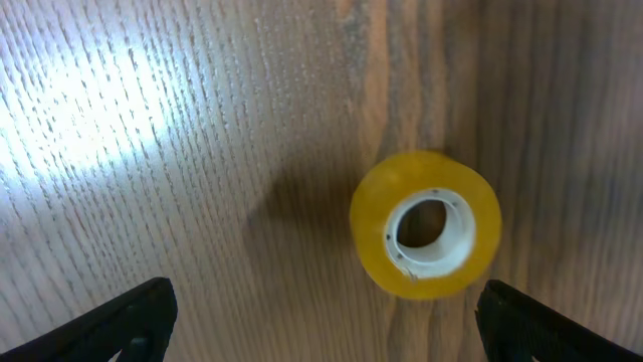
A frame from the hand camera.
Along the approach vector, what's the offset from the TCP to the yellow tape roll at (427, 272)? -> 26 millimetres
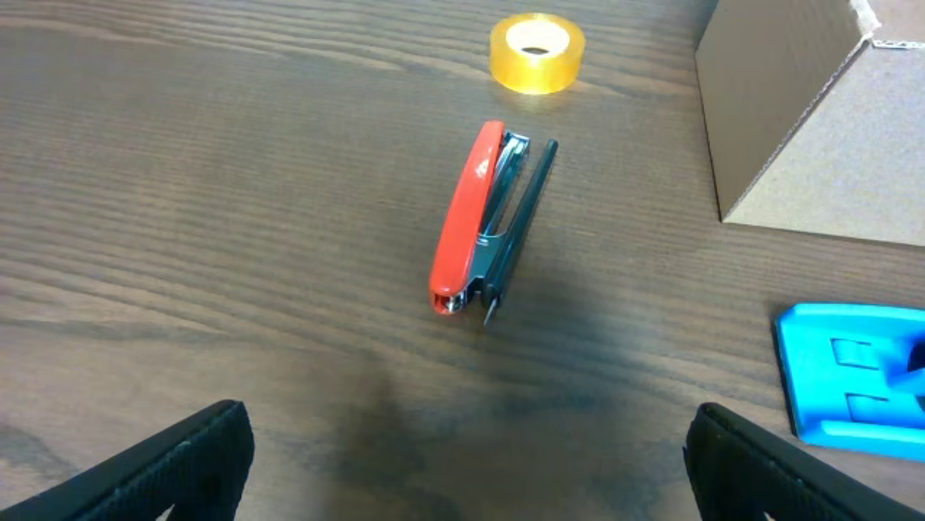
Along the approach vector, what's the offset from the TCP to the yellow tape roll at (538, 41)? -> 241 millimetres
